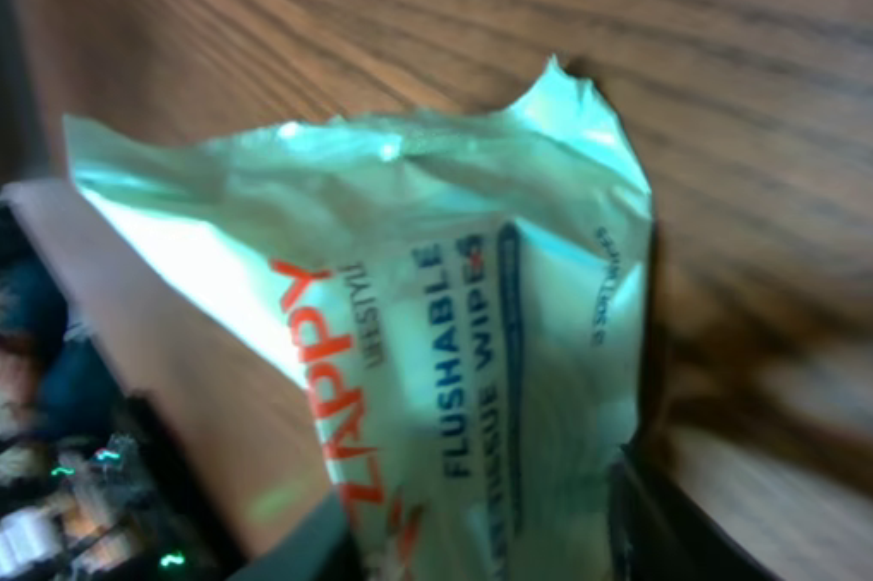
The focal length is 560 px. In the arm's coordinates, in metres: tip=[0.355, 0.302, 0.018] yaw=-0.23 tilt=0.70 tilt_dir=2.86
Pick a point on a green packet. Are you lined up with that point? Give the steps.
Green packet: pixel (409, 249)
Where the gripper would land if it went straight down: (597, 399)
Offset right in the image ≈ 0.000 m
Offset up in the image ≈ 0.046 m
Image right, in the arm's axes = (cos(yaw), sin(yaw)) = (cos(-0.23), sin(-0.23)) = (0.974, -0.228)
Image up, in the arm's axes = (-sin(yaw), cos(yaw)) = (0.228, 0.974)
Move = offset right × image right + offset up × image up = 0.000 × (0.974, -0.228) + 0.046 × (0.228, 0.974) = (0.010, 0.045) m
Goal = tip + move = (0.355, 0.302) + (0.010, 0.045) = (0.365, 0.347) m
Length of the move = √(0.010² + 0.045²) = 0.046 m
Lined up (within 0.02 m)? 0.046 ≥ 0.02, so no
